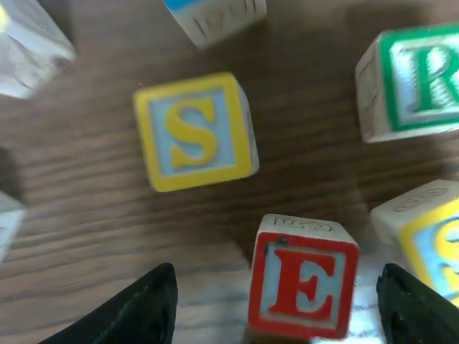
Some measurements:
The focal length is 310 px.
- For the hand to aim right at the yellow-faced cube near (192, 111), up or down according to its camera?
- up
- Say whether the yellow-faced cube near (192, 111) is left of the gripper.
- yes
